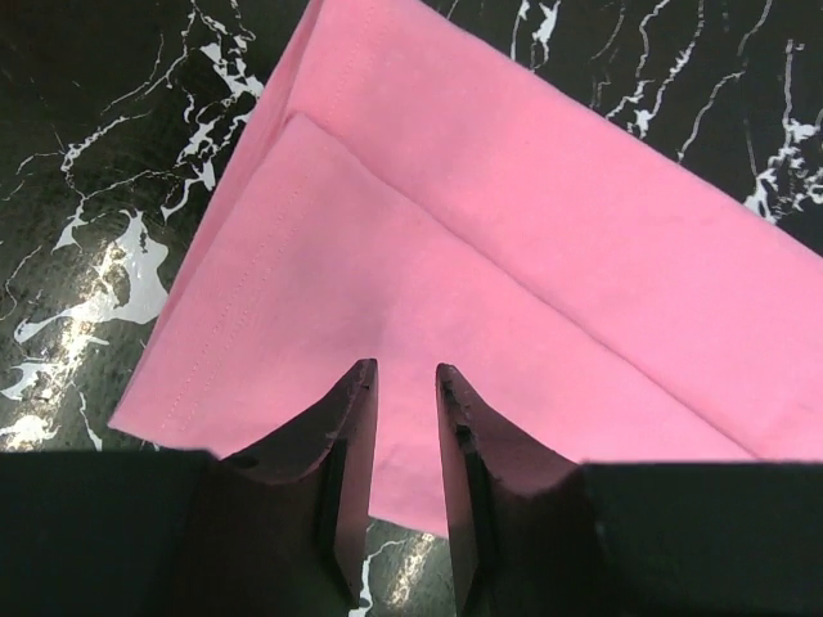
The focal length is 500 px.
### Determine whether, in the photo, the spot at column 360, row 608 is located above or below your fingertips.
The spot at column 360, row 608 appears below the fingertips in the photo.

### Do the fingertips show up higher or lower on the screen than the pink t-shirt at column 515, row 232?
In the photo, the fingertips appear lower than the pink t-shirt at column 515, row 232.

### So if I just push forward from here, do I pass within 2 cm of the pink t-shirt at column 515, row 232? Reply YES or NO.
NO

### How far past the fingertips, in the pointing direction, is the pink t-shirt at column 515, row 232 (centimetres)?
Estimated 8.5 cm.

